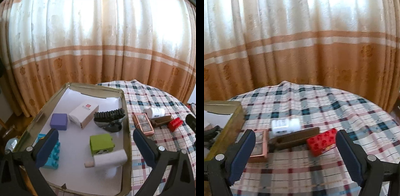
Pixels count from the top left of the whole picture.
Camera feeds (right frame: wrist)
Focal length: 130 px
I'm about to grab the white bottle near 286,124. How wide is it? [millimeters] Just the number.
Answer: 30
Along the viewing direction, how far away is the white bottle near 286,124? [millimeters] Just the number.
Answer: 244
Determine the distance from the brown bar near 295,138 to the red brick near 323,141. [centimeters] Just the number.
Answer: 5.2
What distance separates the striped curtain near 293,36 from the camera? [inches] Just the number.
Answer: 20.7
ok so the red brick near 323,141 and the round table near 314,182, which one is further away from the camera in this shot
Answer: red brick
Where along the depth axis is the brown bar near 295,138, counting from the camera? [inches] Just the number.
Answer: 9.1
